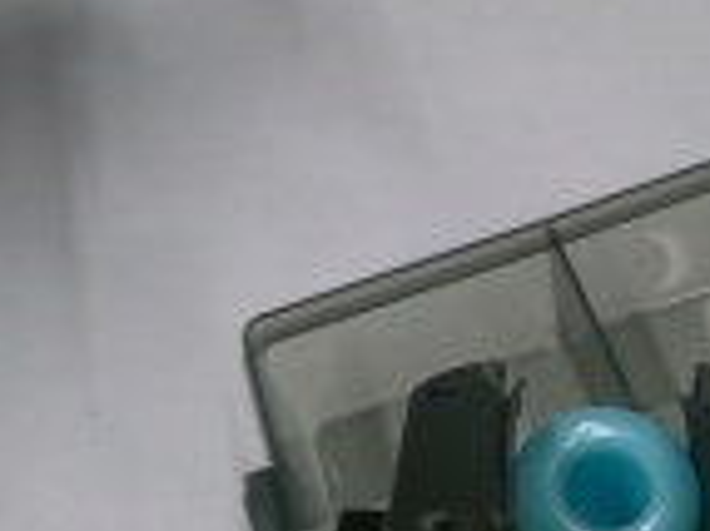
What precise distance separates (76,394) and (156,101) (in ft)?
0.316

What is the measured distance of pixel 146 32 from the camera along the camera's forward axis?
34.4 cm

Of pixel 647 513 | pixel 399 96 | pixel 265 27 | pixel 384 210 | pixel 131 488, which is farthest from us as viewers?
pixel 265 27

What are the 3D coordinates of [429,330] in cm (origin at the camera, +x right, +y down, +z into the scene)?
(1.6, 1.4, 22.8)

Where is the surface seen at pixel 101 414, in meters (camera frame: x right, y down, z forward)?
(-0.059, 0.036, 0.263)

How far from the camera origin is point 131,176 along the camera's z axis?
0.308 metres

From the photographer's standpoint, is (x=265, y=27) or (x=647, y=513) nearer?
(x=647, y=513)

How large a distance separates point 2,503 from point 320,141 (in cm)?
12.3

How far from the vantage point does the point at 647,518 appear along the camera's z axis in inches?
3.34

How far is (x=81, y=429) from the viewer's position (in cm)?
26.1

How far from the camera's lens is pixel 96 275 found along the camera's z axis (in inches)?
11.40

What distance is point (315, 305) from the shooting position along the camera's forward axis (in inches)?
8.51

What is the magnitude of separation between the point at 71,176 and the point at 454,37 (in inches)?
4.47

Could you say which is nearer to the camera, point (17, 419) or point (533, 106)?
point (17, 419)

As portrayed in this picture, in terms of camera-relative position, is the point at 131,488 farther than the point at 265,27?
No

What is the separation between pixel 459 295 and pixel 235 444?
0.065 m

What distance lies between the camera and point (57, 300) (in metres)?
0.288

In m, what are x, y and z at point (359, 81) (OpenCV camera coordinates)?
(0.002, -0.051, 0.312)

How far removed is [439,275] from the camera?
0.710 feet

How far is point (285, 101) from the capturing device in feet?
1.027

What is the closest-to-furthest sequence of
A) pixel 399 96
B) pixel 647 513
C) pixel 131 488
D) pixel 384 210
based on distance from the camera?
pixel 647 513 → pixel 131 488 → pixel 384 210 → pixel 399 96

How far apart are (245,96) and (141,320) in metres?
0.077
